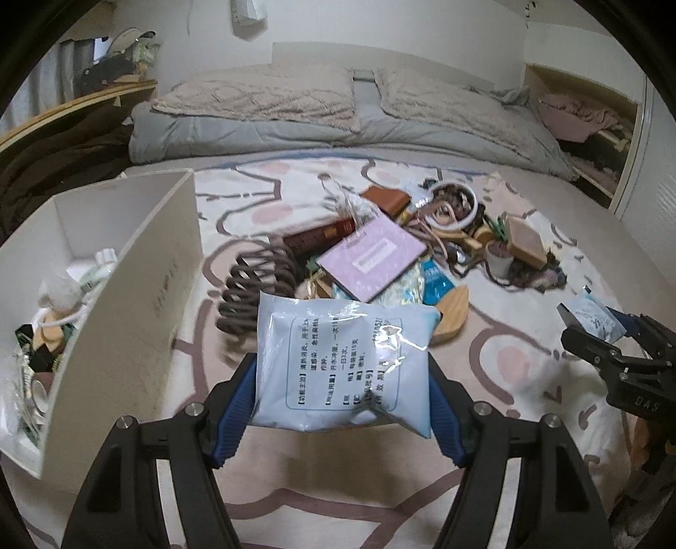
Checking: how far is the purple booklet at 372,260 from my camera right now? approximately 25 cm
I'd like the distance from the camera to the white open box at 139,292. approximately 14 cm
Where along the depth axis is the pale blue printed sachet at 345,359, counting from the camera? approximately 10 cm
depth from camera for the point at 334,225 approximately 28 cm
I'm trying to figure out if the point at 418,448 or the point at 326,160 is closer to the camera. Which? the point at 418,448
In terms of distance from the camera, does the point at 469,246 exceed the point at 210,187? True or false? false
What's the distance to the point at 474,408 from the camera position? approximately 7 cm
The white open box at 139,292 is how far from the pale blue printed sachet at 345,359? approximately 15 cm
